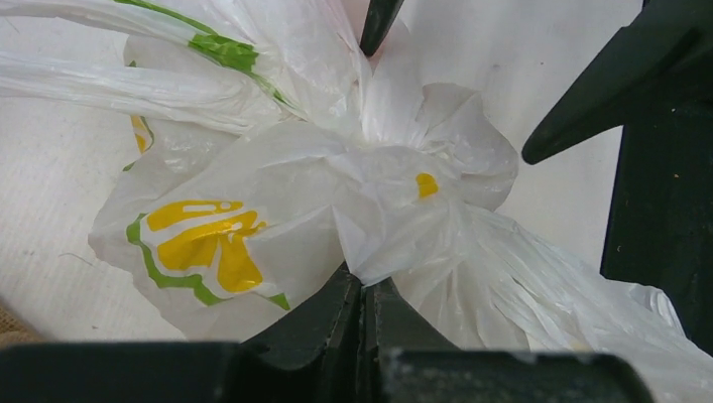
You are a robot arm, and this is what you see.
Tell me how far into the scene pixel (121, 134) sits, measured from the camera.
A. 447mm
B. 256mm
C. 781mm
B
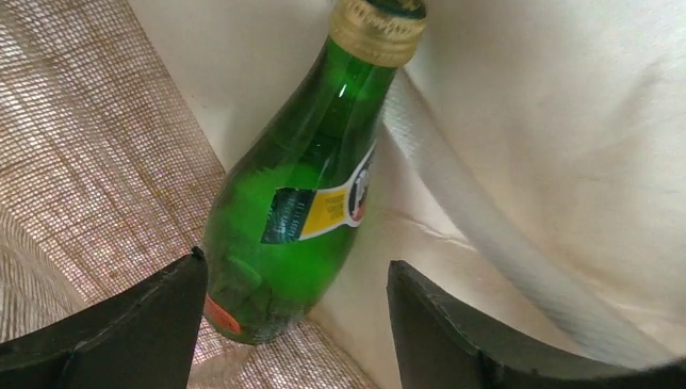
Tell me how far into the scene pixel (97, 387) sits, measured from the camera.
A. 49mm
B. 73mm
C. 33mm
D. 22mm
B
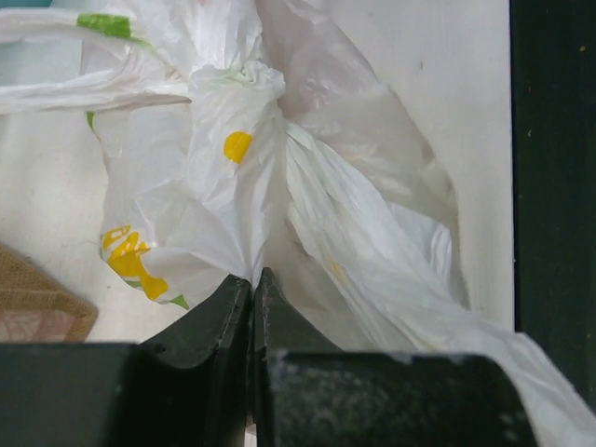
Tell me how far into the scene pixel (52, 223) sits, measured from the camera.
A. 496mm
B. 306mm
B
